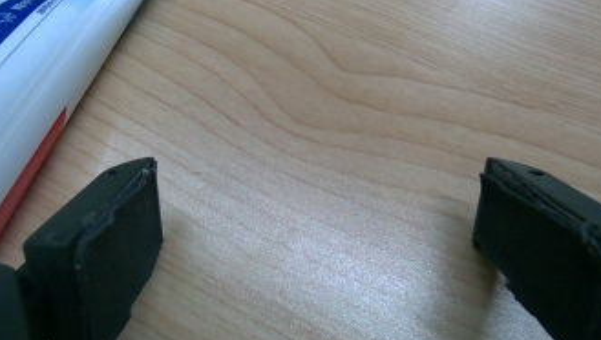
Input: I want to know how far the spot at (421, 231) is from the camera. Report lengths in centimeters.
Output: 10.7
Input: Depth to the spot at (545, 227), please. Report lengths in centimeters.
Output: 6.8
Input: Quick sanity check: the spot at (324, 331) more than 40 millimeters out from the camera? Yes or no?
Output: Yes
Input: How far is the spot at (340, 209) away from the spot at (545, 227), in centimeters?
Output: 5.0
